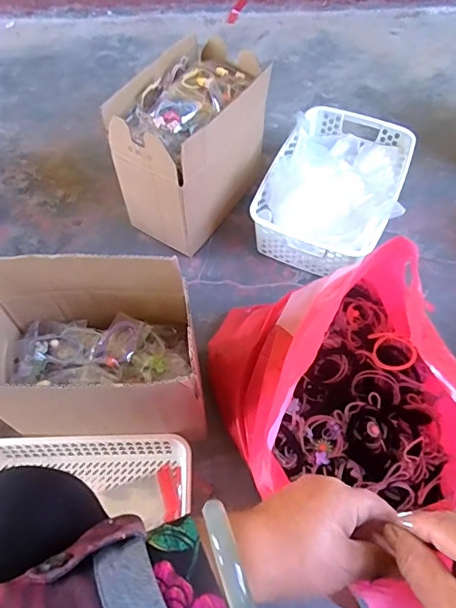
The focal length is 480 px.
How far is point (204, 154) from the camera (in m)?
0.69
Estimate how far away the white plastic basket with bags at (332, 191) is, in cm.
78.4
